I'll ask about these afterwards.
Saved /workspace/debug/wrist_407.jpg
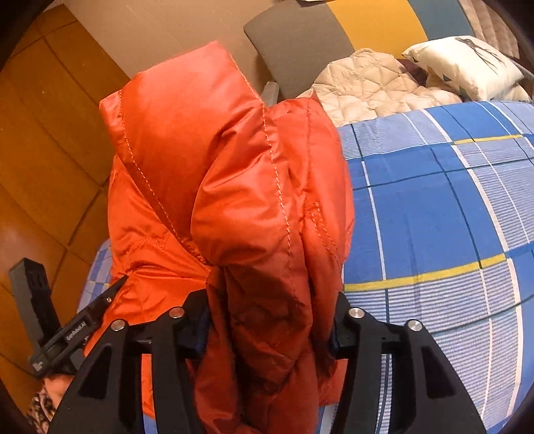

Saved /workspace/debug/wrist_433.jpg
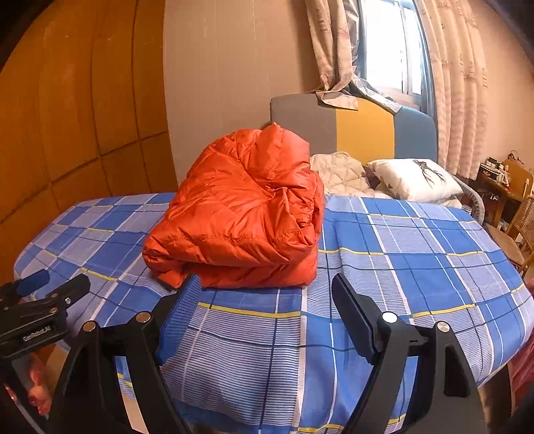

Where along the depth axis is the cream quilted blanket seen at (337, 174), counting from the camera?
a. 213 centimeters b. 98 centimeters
b. 98 centimeters
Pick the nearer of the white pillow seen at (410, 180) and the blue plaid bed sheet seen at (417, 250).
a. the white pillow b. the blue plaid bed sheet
b. the blue plaid bed sheet
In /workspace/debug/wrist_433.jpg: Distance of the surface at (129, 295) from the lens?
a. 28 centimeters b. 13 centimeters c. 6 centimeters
a. 28 centimeters
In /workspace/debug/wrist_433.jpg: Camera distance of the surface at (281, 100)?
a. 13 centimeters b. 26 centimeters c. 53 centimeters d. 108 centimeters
d. 108 centimeters
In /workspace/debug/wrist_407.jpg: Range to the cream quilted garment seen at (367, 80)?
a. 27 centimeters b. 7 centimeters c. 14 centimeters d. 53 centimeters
d. 53 centimeters
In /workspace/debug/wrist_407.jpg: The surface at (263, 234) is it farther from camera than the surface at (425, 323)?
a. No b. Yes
a. No
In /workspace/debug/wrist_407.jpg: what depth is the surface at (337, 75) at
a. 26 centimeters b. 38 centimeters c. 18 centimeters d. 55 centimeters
d. 55 centimeters
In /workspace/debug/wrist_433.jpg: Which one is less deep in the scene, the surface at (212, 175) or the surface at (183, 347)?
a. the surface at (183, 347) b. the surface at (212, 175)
a. the surface at (183, 347)
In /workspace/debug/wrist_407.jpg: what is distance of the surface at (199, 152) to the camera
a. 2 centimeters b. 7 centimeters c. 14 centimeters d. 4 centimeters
b. 7 centimeters
